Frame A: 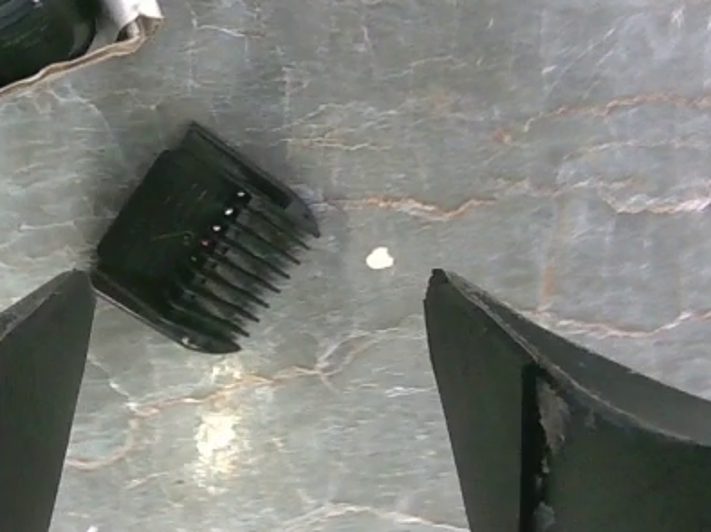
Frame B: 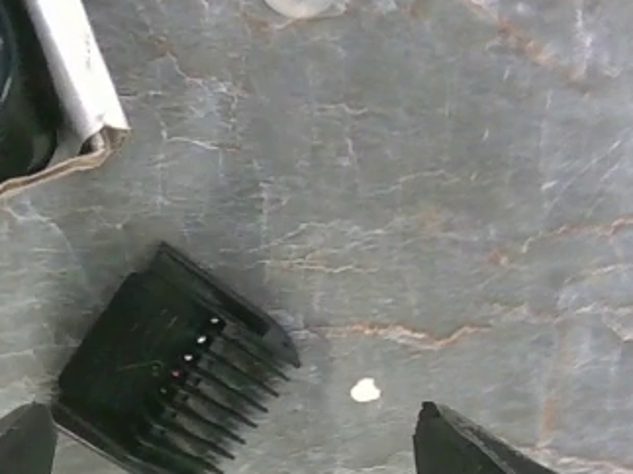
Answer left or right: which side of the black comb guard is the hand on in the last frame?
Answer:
Right
